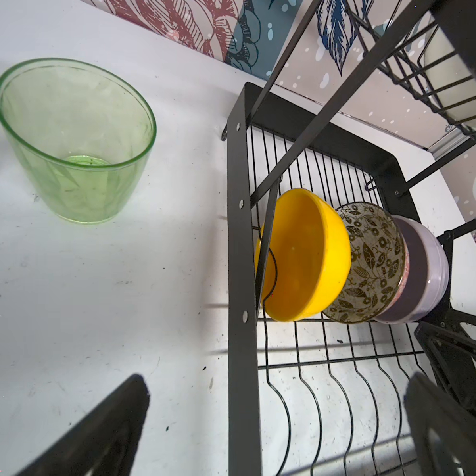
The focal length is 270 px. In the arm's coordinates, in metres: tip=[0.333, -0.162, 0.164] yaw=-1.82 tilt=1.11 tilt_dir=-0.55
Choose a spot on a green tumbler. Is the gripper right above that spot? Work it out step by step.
Green tumbler: pixel (76, 119)
Where the gripper would land: (170, 403)
Error right in the image ≈ -0.119 m
Error up in the image ≈ 0.179 m
Image right, in the arm's axes = (cos(yaw), sin(yaw)) = (cos(-1.82), sin(-1.82)) = (-0.247, -0.969)
Image up, in the arm's axes = (-sin(yaw), cos(yaw)) = (0.969, -0.247)
Move = error right · image right + error up · image up = -0.119 · (-0.247, -0.969) + 0.179 · (0.969, -0.247) = (0.203, 0.071) m
Target = tip + move = (0.333, -0.162) + (0.203, 0.071) = (0.536, -0.091) m
Distance to move = √(0.203² + 0.071²) = 0.215 m
Lined up (within 0.02 m)? 0.215 ≥ 0.02, so no
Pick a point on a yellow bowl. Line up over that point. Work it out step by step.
Yellow bowl: pixel (309, 235)
Where the gripper would land: (170, 403)
Error right in the image ≈ 0.086 m
Error up in the image ≈ 0.126 m
Image right, in the arm's axes = (cos(yaw), sin(yaw)) = (cos(-1.82), sin(-1.82)) = (-0.247, -0.969)
Image up, in the arm's axes = (-sin(yaw), cos(yaw)) = (0.969, -0.247)
Move = error right · image right + error up · image up = 0.086 · (-0.247, -0.969) + 0.126 · (0.969, -0.247) = (0.101, -0.114) m
Target = tip + move = (0.333, -0.162) + (0.101, -0.114) = (0.434, -0.276) m
Distance to move = √(0.101² + (-0.114)²) = 0.152 m
Lined up to begin with (within 0.02 m)? 0.152 ≥ 0.02, so no
